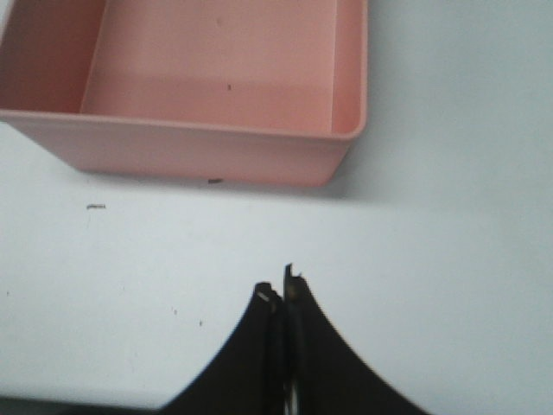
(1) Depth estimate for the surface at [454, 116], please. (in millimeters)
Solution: I'd estimate 385 mm.
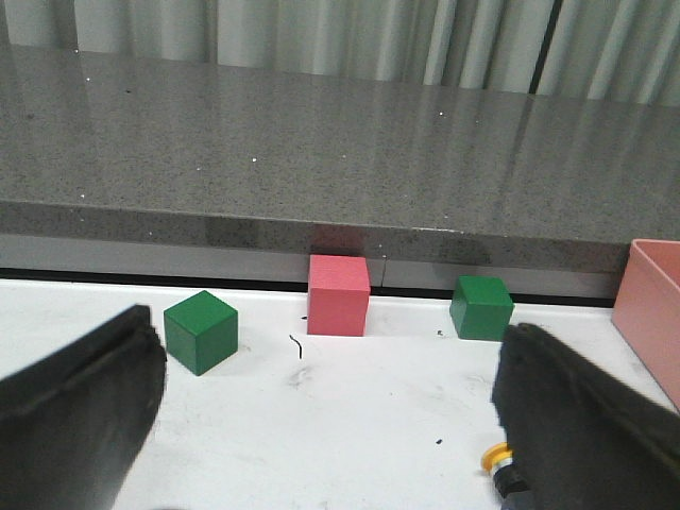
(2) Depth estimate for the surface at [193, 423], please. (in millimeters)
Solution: I'd estimate 431 mm.
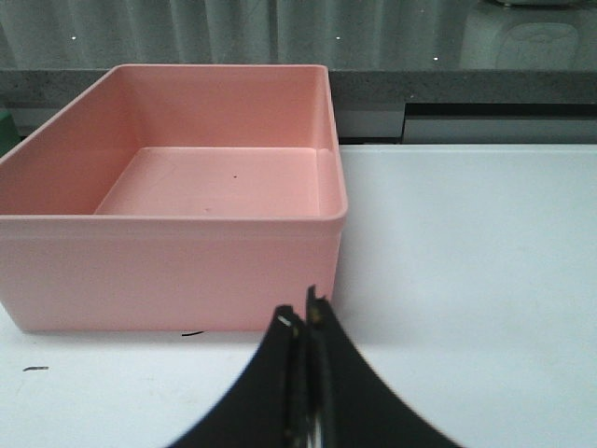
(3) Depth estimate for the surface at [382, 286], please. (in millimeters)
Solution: I'd estimate 370 mm.
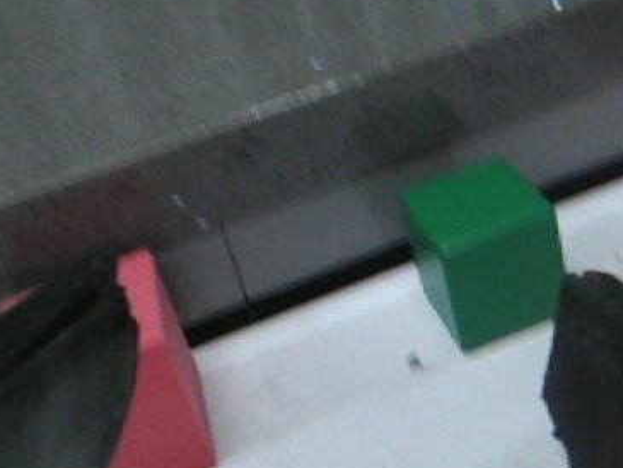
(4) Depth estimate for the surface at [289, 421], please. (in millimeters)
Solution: I'd estimate 331 mm.
